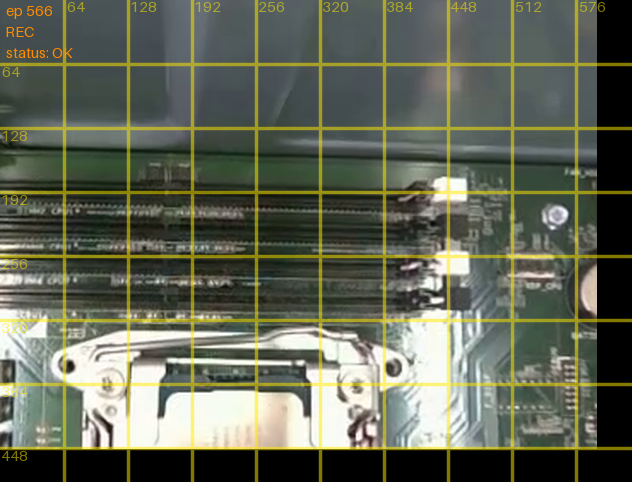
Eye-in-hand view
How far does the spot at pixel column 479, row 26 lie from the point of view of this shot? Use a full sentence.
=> The distance between the lens and the spot at pixel column 479, row 26 is 5.4 in.
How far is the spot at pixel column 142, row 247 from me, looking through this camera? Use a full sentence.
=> The camera's distance to the spot at pixel column 142, row 247 comes out to 7.6 in.
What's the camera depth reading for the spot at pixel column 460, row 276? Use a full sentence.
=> The spot at pixel column 460, row 276 has a depth from the camera of 7.6 in.
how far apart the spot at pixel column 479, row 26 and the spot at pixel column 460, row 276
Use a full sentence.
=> In the real scene, the spot at pixel column 479, row 26 and the spot at pixel column 460, row 276 are separated by 3.1 in, point to point.
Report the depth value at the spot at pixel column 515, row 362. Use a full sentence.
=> In camera coordinates, the spot at pixel column 515, row 362 has a depth of 8.2 in.
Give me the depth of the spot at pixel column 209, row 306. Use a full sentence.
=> The spot at pixel column 209, row 306 is at a depth of 7.6 in.
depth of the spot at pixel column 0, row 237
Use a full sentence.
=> The spot at pixel column 0, row 237 has a depth from the camera of 7.3 in.
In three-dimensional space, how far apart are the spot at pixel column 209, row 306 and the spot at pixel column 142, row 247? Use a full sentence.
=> The actual distance between the spot at pixel column 209, row 306 and the spot at pixel column 142, row 247 is close to 1.0 in.
